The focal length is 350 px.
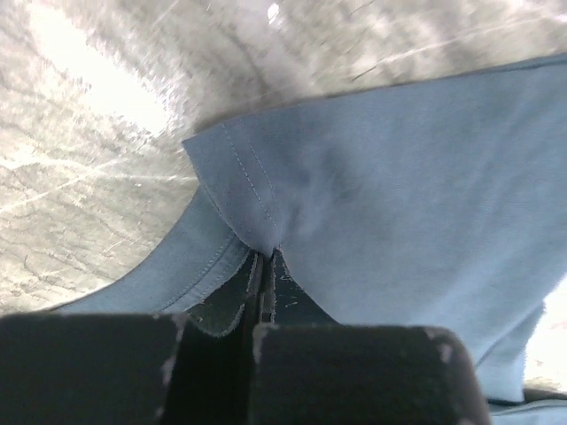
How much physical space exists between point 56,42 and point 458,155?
0.156m

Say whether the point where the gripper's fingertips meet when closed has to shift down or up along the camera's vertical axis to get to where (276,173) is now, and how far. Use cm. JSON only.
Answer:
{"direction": "up", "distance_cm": 3.5}

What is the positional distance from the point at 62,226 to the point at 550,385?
0.365 metres

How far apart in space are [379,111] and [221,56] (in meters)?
0.063

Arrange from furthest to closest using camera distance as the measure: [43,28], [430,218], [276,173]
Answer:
[430,218] > [276,173] > [43,28]

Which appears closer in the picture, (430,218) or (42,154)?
(42,154)

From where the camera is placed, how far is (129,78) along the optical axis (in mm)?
118

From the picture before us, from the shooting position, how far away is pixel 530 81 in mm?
136

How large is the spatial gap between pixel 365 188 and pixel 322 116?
39 millimetres

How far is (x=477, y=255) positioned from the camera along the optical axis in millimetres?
174

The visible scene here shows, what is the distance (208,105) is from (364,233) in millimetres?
91

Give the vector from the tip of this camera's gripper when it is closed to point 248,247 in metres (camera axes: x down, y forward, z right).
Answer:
(-0.003, 0.008, -0.009)

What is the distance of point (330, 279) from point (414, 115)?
3.43 inches

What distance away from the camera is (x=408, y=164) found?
149 mm

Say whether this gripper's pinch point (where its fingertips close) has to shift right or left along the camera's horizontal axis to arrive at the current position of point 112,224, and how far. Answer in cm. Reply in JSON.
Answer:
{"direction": "left", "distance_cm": 6.6}

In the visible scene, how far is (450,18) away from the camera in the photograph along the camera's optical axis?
0.401ft

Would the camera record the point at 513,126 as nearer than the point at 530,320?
Yes

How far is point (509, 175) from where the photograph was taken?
0.507 feet

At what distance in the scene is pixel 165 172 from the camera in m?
0.137

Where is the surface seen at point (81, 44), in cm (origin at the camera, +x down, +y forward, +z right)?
(-5.5, 11.1, -6.5)

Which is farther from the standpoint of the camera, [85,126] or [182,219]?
[182,219]

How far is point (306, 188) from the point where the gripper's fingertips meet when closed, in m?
0.033

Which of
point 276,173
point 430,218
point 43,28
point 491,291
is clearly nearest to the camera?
point 43,28

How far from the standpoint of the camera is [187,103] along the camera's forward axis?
0.124 m

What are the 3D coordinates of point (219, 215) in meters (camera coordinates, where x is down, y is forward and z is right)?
(0.000, 0.149, -0.027)

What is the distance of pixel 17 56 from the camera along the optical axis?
0.110m

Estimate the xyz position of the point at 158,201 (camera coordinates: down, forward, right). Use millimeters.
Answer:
(-6, 144, -52)
